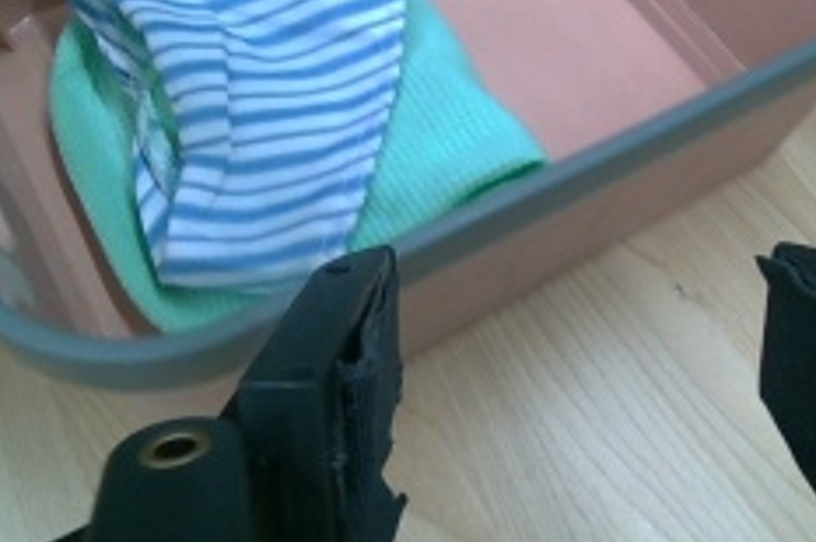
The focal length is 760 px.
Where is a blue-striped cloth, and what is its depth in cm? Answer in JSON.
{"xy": [236, 5], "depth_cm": 24.4}
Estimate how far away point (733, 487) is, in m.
0.224
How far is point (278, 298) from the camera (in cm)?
12.4
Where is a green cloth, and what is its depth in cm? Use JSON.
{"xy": [460, 145], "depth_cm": 23.3}
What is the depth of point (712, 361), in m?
0.244
